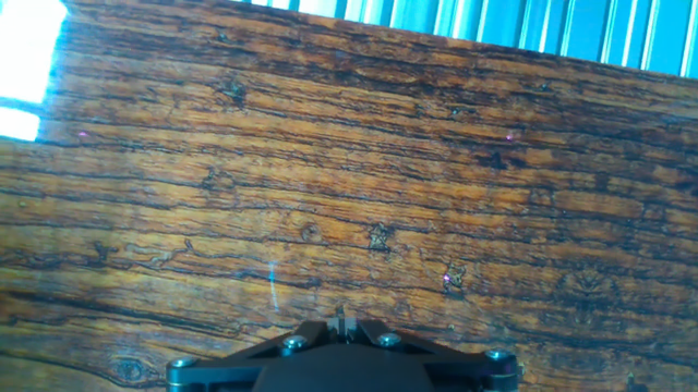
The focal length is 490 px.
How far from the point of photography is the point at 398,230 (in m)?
0.436

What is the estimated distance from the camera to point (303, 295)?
0.428 meters

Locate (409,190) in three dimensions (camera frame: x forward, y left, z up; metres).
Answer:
(0.436, -0.051, 0.001)

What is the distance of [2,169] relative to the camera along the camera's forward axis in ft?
1.325

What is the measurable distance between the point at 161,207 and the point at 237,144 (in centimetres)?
8.2

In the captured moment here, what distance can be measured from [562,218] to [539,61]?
144mm

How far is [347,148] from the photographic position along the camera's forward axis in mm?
431

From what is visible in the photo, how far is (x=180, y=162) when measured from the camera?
1.369ft

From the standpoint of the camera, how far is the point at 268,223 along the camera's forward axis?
1.394ft

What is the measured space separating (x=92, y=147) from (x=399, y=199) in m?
0.262

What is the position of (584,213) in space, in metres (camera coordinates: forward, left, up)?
(0.452, -0.212, -0.020)

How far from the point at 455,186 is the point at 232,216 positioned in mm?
197

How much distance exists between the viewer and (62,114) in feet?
1.338

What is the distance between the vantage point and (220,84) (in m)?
0.420

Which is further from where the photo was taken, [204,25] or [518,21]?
[518,21]

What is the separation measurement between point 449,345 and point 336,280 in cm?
11.7

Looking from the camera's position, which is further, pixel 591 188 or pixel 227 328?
pixel 591 188

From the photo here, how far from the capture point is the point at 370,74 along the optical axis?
43.2 centimetres

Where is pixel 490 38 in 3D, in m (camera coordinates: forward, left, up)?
(0.444, -0.124, 0.138)

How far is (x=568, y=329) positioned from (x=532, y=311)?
0.038 meters
